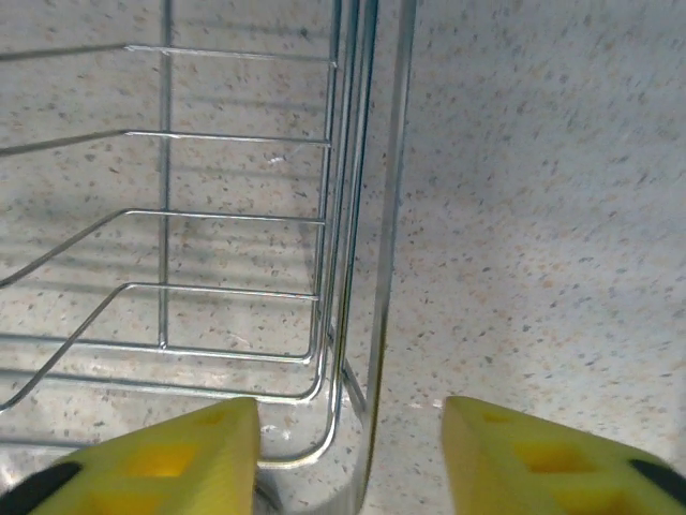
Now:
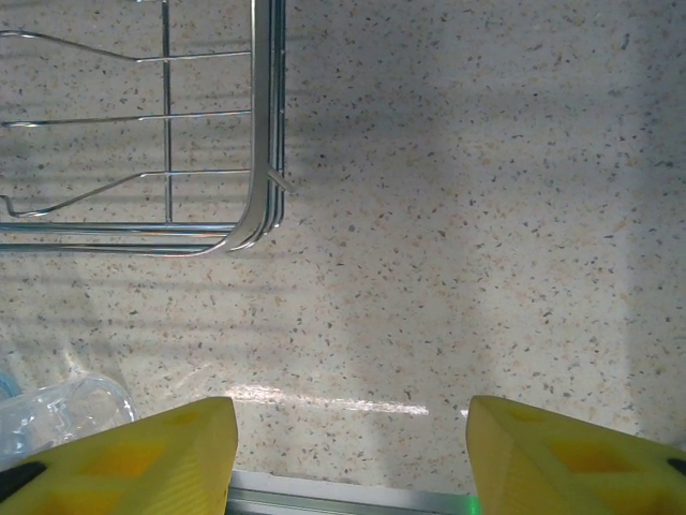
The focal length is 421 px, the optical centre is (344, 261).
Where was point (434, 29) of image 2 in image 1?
[508, 121]
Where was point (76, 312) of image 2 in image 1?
[18, 420]
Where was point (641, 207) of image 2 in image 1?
out of view
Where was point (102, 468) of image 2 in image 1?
on the gripper
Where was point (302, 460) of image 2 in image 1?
out of view
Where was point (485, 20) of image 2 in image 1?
[568, 119]
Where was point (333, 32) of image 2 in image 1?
[383, 106]
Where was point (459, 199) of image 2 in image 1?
[512, 323]
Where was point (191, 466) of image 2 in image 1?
on the gripper
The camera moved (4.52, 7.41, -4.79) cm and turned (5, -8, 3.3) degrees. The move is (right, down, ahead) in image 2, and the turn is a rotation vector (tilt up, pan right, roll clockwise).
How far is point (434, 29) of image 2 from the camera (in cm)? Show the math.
In image 1: (508, 121)
Lens distortion: small
Without the rotation = (508, 121) rotated by (-5, 8, -3.3) degrees = (567, 142)
Disparity in x = 567 - 434 = 133 px
Pixels from centre = 567 - 344 = 223 px
Depth = (focal length × move right - pixels from centre × move ahead) / disparity = (421 × 4.52 - 223 × (-4.79)) / 133 = (1902.92 - (-1068.17)) / 133 = 2971.09 / 133 = 22.3 cm
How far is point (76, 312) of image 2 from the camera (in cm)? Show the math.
In image 1: (18, 420)
Lens distortion: small
Without the rotation = (18, 420) rotated by (-5, 8, -3.3) degrees = (103, 463)
Disparity in y = 463 - 312 = 151 px
Pixels from centre = 463 - 261 = 202 px
Depth = (focal length × move down - pixels from centre × move ahead) / disparity = (421 × 7.41 - 202 × (-4.79)) / 151 = (3119.61 - (-967.58)) / 151 = 4087.19 / 151 = 27.1 cm
